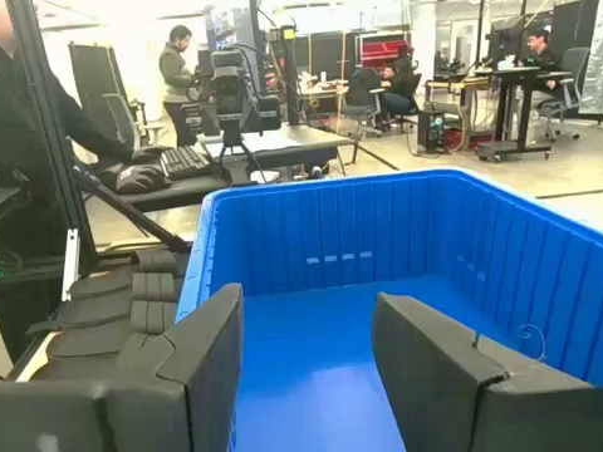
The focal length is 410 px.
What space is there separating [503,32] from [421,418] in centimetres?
509.2

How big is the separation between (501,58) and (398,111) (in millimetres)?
1538

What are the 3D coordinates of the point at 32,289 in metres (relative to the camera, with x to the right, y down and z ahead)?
(-0.650, 0.153, 0.925)

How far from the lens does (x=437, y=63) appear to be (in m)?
5.700

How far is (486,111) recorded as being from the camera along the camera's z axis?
16.142ft

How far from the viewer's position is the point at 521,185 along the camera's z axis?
372.0cm

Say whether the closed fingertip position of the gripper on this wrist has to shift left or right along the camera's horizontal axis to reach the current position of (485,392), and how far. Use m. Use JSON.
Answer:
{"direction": "right", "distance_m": 0.025}

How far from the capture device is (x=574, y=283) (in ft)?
1.545

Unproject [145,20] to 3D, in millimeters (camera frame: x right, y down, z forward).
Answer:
(-1802, -2364, 4534)

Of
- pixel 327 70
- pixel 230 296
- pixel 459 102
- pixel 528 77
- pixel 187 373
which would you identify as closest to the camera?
pixel 187 373

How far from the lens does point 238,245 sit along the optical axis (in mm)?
697

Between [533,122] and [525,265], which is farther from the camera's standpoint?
[533,122]

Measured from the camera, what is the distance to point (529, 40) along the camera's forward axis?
4.352m

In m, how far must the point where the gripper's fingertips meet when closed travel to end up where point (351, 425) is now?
0.417

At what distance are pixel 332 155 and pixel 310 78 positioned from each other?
4.631 m

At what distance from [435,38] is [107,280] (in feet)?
19.465

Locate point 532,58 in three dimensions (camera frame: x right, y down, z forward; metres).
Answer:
(2.354, -1.723, 4.375)

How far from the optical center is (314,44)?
5504 millimetres

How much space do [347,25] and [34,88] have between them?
18.003 feet

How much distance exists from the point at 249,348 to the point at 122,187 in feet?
2.692

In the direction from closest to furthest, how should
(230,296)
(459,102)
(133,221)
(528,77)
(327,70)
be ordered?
(230,296) < (133,221) < (528,77) < (459,102) < (327,70)

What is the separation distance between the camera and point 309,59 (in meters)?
5.529

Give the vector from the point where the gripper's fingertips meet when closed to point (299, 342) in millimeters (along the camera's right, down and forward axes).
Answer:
(-5, 156, 507)

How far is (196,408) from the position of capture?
0.061 m

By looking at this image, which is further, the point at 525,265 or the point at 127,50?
the point at 127,50

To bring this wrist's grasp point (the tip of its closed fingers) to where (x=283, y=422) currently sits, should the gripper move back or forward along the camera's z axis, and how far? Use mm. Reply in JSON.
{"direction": "forward", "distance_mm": 364}
